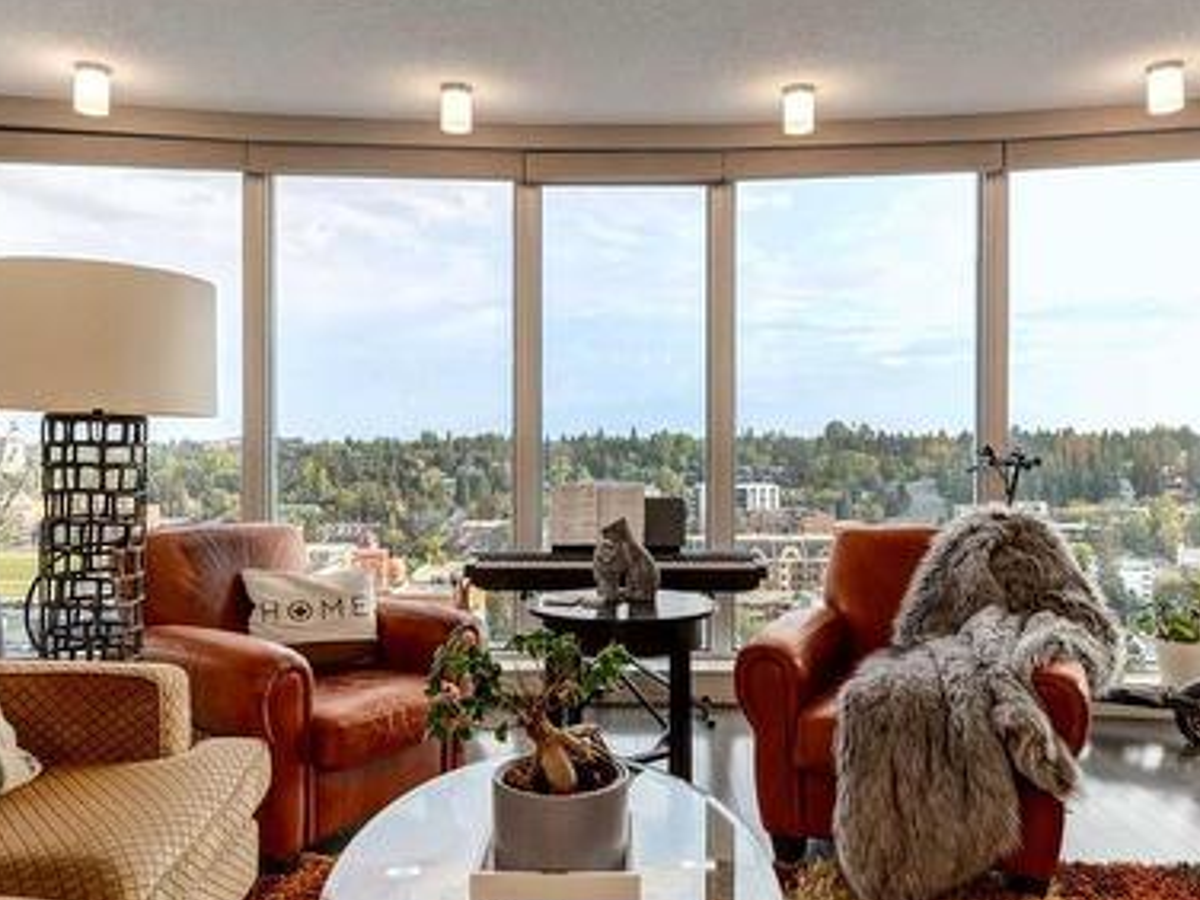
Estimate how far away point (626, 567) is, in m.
2.910
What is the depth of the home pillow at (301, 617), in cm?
276.0
